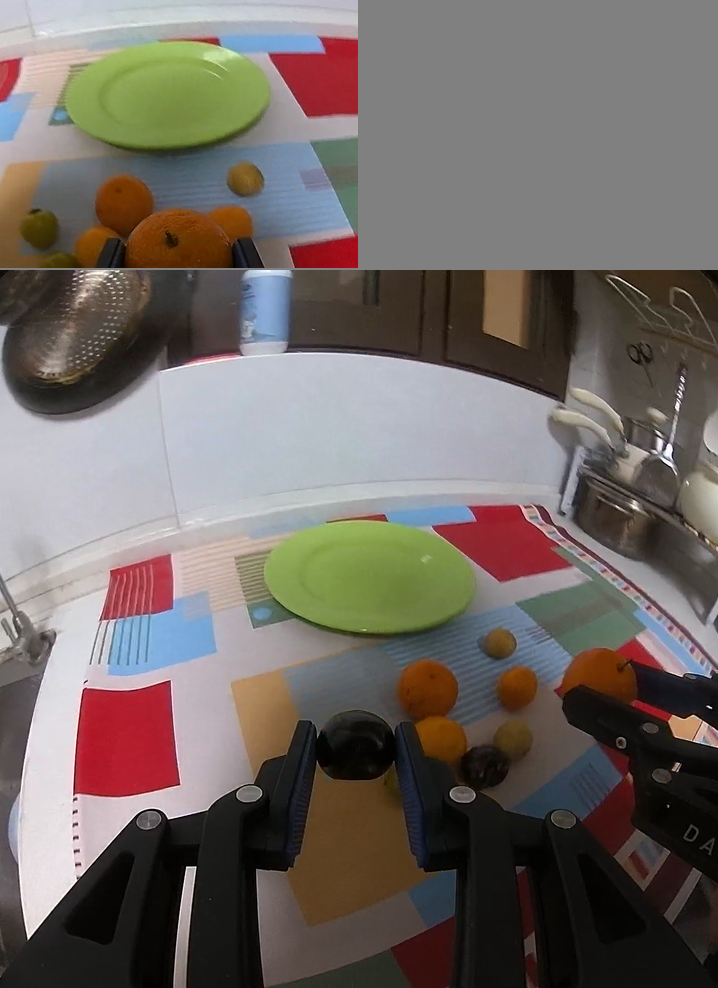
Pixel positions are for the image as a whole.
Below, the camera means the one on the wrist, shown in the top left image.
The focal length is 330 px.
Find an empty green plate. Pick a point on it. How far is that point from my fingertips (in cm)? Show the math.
Where the fingertips would meet: pixel (181, 248), depth ≈ 12.9 cm
Empty green plate: pixel (168, 95), depth ≈ 36.0 cm
Forward = object depth − fingertip depth = 36.0 − 12.9 = 23.1 cm
Right of the fingertips ≈ -1.2 cm
Down from the fingertips ≈ -10.5 cm
Distance = √(forward² + right² + down²) = √(23.1² + (-1.2)² + (-10.5)²) = 25.4 cm
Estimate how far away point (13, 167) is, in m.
0.292
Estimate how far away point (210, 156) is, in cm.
29.1
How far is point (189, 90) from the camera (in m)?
0.365
